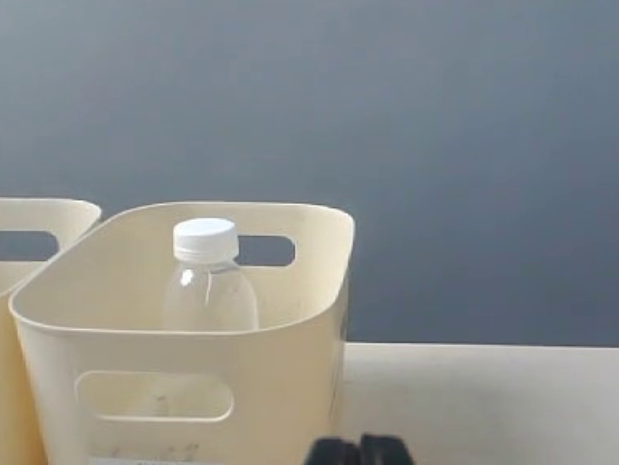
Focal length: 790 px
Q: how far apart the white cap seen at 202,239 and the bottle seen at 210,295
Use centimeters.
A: 3.8 centimetres
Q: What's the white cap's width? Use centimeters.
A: 3.9 centimetres
